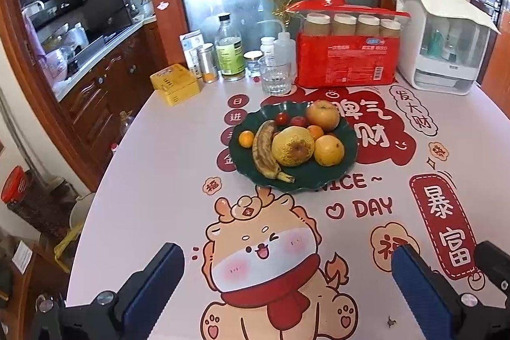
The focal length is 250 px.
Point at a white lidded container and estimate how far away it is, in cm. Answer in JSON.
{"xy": [443, 44], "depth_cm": 51.1}
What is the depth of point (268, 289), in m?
0.31
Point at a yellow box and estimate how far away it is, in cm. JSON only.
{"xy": [176, 82], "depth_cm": 60.3}
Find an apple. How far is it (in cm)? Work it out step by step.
Pixel: (323, 115)
Opposite edges: (307, 106), (339, 122)
Apparent size = sqrt((339 - 307)**2 + (122 - 106)**2) = 36 px
Actual size ~ 6.9 cm
Depth = focal length * actual size / apparent size = 250 * 6.9 / 36 = 47.9 cm
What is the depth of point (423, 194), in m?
0.40
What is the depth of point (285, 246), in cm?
35.1
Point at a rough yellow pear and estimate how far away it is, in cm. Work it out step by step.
Pixel: (292, 147)
Opposite edges: (275, 159), (311, 134)
Apparent size = sqrt((311 - 275)**2 + (159 - 134)**2) = 44 px
Actual size ~ 7.2 cm
Depth = focal length * actual size / apparent size = 250 * 7.2 / 44 = 40.9 cm
